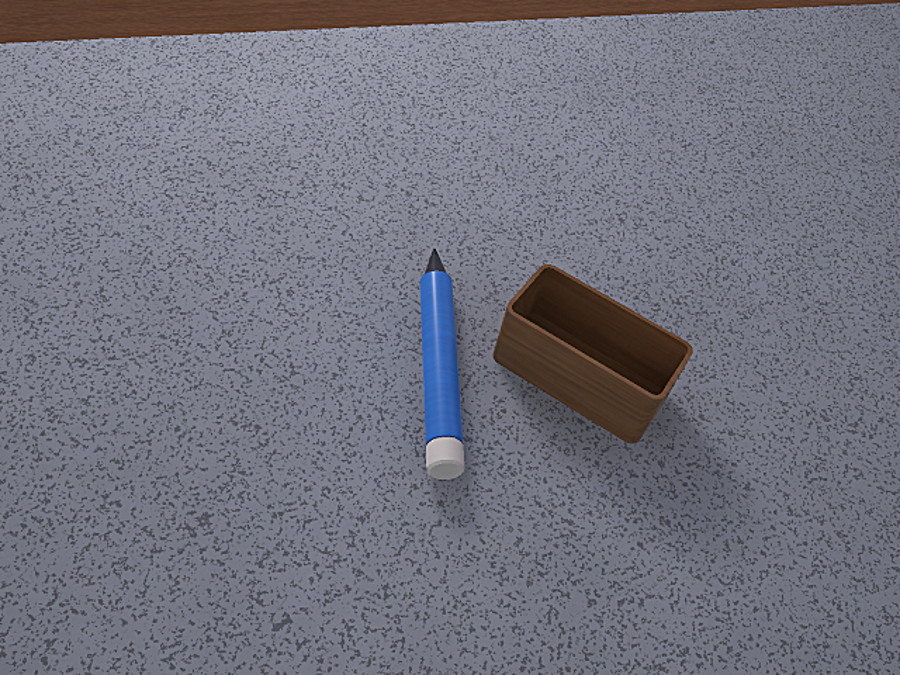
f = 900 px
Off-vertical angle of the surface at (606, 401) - 0 deg
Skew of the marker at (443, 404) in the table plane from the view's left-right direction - 87 deg
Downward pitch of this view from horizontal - 51 deg
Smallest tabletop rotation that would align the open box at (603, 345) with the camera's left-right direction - 34 deg
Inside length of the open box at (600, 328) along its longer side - 3 in
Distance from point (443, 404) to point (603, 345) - 3 in
